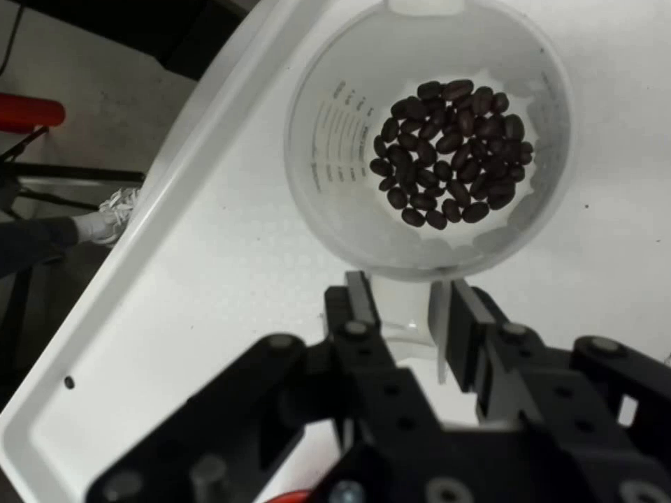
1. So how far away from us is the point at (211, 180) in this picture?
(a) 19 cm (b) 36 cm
(b)
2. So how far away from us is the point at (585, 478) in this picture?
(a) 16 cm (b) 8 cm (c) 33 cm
(b)
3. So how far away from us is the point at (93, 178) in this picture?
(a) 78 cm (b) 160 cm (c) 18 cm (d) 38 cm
(d)
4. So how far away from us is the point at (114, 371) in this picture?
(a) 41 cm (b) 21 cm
(a)
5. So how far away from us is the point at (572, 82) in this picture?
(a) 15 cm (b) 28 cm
(b)
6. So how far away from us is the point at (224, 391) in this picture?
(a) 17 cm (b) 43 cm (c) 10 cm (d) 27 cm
(c)
